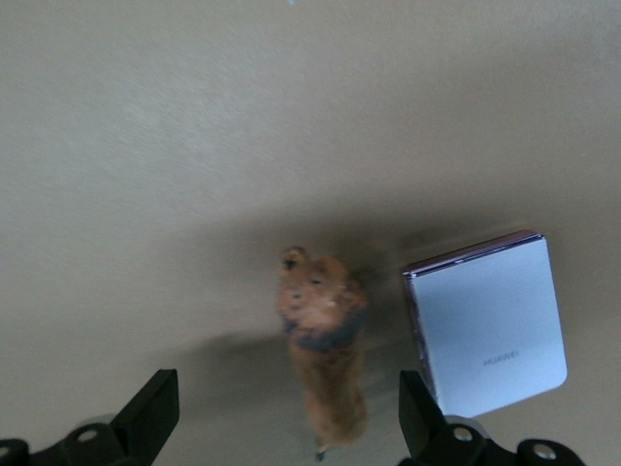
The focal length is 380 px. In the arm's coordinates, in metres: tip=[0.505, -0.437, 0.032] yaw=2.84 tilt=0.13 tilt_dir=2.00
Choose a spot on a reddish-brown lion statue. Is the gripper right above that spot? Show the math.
Reddish-brown lion statue: at (326, 358)
Spot straight below the gripper: (287, 339)
Offset right in the image ≈ 0.015 m
Offset up in the image ≈ 0.017 m, ignoring height (the point only appears below the landing spot because of the viewpoint)
Image right, in the arm's axes = (cos(yaw), sin(yaw)) = (cos(2.84), sin(2.84)) = (-0.955, 0.297)
Image up, in the arm's axes = (-sin(yaw), cos(yaw)) = (-0.297, -0.955)
Move = offset right × image right + offset up × image up = 0.015 × (-0.955, 0.297) + 0.017 × (-0.297, -0.955) = (-0.019, -0.012) m
Goal = tip + move = (0.505, -0.437) + (-0.019, -0.012) = (0.486, -0.449) m
Distance to move = √((-0.019)² + (-0.012)²) = 0.022 m
Lined up (within 0.02 m)? 0.022 ≥ 0.02, so no
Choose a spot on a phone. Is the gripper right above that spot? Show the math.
Phone: at (489, 325)
Spot straight below the gripper: (287, 339)
Offset right in the image ≈ 0.105 m
Offset up in the image ≈ 0.008 m
Image right, in the arm's axes = (cos(yaw), sin(yaw)) = (cos(2.84), sin(2.84)) = (-0.955, 0.297)
Image up, in the arm's axes = (-sin(yaw), cos(yaw)) = (-0.297, -0.955)
Move = offset right × image right + offset up × image up = 0.105 × (-0.955, 0.297) + 0.008 × (-0.297, -0.955) = (-0.103, 0.024) m
Goal = tip + move = (0.505, -0.437) + (-0.103, 0.024) = (0.402, -0.413) m
Distance to move = √((-0.103)² + 0.024²) = 0.106 m
Lined up (within 0.02 m)? 0.106 ≥ 0.02, so no
